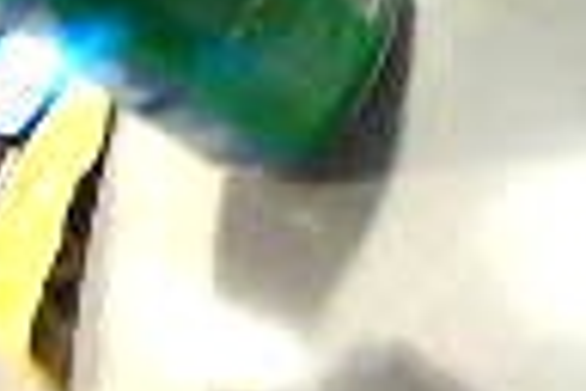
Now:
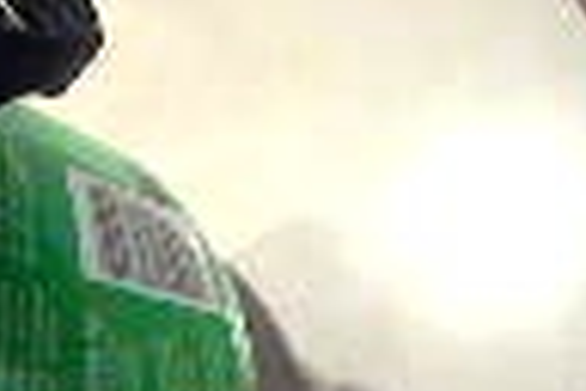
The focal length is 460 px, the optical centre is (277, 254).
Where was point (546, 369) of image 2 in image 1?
out of view
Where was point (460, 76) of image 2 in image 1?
out of view
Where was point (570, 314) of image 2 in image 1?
out of view
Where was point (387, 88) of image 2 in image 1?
out of view
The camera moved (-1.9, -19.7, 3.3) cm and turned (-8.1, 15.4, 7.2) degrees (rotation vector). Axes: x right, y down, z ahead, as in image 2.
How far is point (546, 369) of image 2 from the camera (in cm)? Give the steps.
Match in image 1: out of view, so can't triangulate
Depth by eye ≈ 11.2 cm
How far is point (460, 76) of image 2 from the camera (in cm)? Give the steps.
Match in image 1: out of view, so can't triangulate
Depth by eye ≈ 14.3 cm
